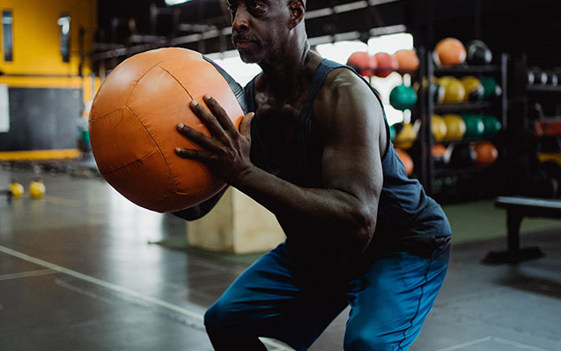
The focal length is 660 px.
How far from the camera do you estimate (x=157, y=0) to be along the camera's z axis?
710 inches

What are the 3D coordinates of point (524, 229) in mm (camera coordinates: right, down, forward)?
(2298, 510, 6227)

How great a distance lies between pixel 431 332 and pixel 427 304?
172 cm

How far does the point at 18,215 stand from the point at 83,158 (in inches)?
395

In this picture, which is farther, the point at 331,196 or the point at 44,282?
the point at 44,282

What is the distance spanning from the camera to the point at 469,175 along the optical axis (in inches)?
331

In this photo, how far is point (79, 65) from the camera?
1876 cm

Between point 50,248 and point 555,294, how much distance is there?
153 inches

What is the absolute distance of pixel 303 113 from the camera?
1.50 m

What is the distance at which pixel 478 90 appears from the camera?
803cm

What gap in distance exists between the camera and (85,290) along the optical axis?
4.10 meters

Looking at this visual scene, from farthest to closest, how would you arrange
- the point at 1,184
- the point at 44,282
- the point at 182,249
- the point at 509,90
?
the point at 1,184, the point at 509,90, the point at 182,249, the point at 44,282

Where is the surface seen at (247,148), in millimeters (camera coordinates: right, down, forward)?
(-66, -54, 1336)

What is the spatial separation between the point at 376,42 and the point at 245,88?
10.6 metres

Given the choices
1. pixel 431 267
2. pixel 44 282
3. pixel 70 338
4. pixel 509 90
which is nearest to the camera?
pixel 431 267

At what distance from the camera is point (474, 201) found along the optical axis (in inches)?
330

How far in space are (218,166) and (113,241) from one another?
15.6 feet

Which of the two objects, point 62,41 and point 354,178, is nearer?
point 354,178

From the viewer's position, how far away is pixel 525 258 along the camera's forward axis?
16.0 feet

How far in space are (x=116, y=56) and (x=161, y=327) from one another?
1636cm

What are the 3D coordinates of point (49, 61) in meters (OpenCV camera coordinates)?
(-6.79, -3.36, 19.43)

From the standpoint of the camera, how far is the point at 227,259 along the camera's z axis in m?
4.96

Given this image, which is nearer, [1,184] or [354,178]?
[354,178]
